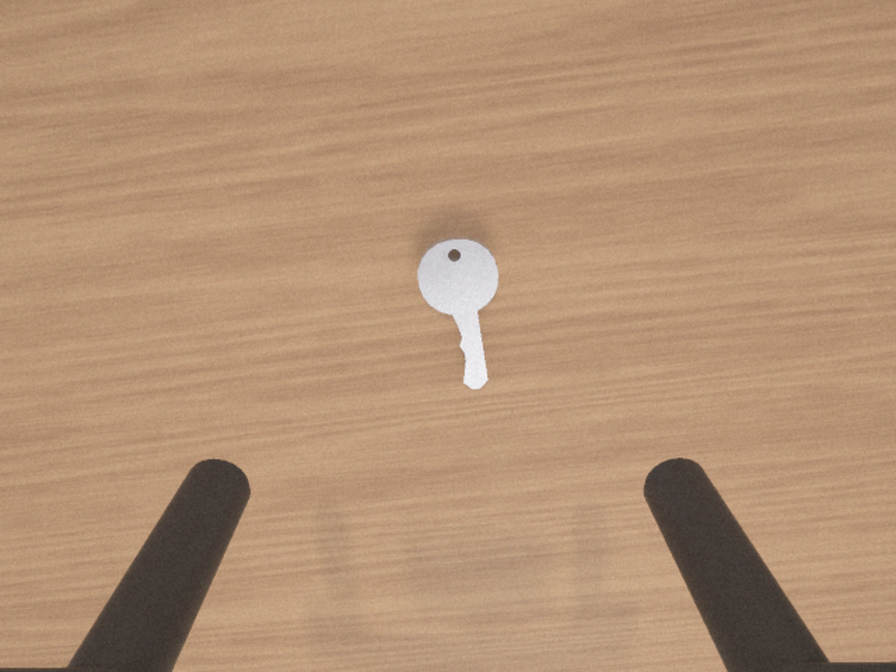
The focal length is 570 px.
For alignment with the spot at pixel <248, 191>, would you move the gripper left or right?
left

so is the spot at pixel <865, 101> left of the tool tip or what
no

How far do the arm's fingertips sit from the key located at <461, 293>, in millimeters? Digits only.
74

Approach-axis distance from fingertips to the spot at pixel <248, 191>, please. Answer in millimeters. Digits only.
75

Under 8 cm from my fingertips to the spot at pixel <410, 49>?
no

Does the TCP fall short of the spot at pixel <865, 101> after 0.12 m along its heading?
no

